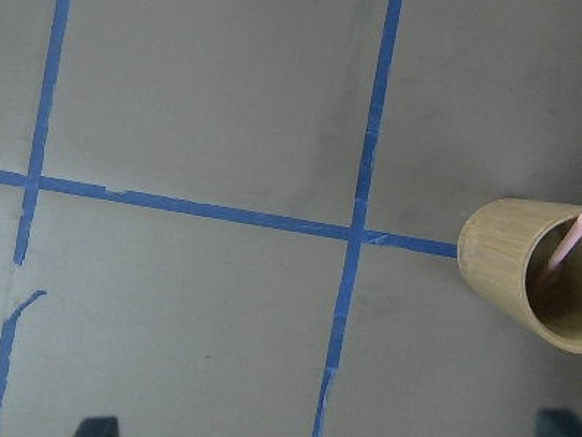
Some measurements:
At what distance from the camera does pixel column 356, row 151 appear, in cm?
approx. 50.4 centimeters
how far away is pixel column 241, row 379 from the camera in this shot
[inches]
approx. 20.4 inches
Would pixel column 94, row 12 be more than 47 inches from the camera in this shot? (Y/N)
N
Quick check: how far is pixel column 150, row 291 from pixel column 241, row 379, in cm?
approx. 9.5 centimeters
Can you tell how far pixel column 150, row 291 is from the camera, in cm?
approx. 51.0 centimeters
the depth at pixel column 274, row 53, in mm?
approx. 497 millimeters
